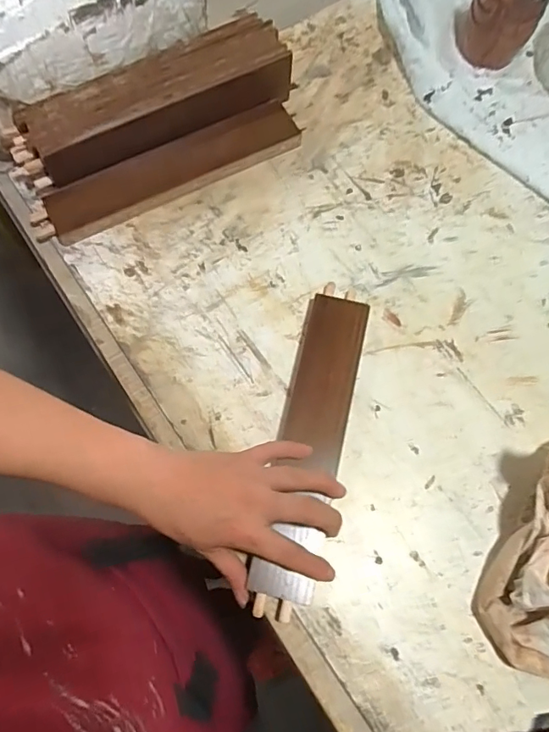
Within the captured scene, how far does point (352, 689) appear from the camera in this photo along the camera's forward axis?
1.107 feet

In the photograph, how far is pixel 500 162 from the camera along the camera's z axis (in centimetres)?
52.8

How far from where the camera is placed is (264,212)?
497 mm

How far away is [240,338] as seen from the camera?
442 millimetres

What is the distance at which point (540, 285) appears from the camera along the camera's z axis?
478 millimetres

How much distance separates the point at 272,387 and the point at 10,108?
1.150 ft

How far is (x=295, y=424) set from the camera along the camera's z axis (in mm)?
397

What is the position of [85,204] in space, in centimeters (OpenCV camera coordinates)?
(-17.9, -14.9, 46.9)

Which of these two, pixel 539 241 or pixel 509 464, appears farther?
pixel 539 241

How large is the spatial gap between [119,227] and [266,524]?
31.9 cm

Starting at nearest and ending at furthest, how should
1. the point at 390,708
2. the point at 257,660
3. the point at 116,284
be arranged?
the point at 390,708 < the point at 116,284 < the point at 257,660

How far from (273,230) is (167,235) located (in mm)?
102

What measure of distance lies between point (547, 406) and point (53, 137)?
50.3 centimetres

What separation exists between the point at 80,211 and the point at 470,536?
0.448m

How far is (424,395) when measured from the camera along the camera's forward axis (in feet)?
1.415

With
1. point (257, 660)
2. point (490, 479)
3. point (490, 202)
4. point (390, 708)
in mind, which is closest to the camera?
point (390, 708)

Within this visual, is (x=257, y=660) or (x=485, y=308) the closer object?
(x=485, y=308)

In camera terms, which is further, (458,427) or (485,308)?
(485,308)

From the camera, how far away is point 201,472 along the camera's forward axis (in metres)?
0.341

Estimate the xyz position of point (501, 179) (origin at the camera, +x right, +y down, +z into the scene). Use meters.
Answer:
(0.226, -0.183, 0.524)

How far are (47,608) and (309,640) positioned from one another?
21.8 centimetres

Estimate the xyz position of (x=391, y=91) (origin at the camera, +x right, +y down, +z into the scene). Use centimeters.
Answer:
(12.4, -28.9, 56.5)

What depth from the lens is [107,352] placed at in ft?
1.449
